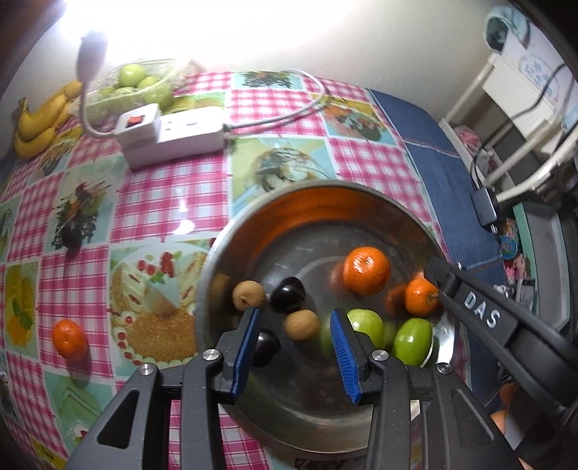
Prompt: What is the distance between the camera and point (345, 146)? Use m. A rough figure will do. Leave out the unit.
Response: 0.25

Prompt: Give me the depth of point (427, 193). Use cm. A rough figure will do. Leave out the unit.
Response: 26

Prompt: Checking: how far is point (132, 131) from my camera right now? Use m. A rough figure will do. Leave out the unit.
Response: 0.15

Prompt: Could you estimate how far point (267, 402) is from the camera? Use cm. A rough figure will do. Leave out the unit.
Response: 14

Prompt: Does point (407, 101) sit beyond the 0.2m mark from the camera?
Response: Yes

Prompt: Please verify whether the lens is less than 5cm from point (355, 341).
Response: No

